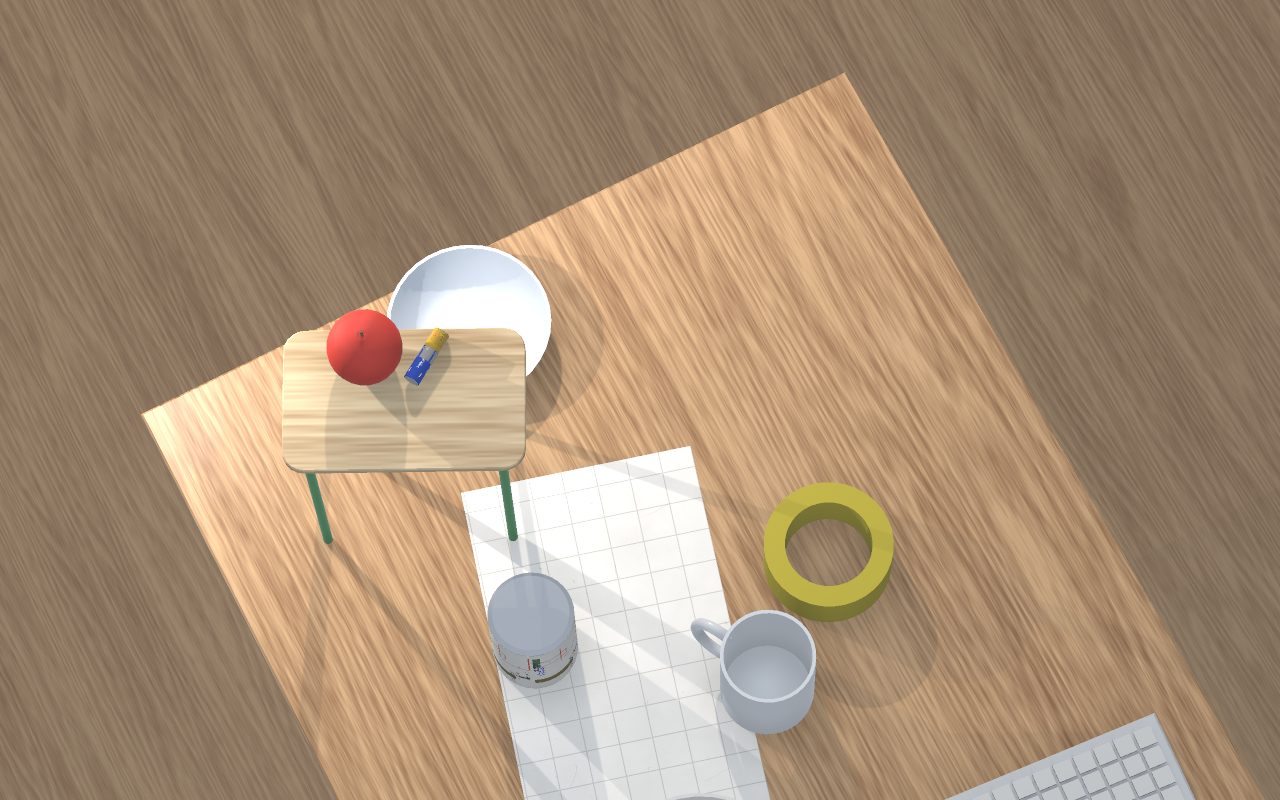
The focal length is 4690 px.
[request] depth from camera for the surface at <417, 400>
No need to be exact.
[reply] 3.9 m
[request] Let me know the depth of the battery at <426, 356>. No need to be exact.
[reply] 3.9 m
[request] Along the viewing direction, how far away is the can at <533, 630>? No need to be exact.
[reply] 4.0 m
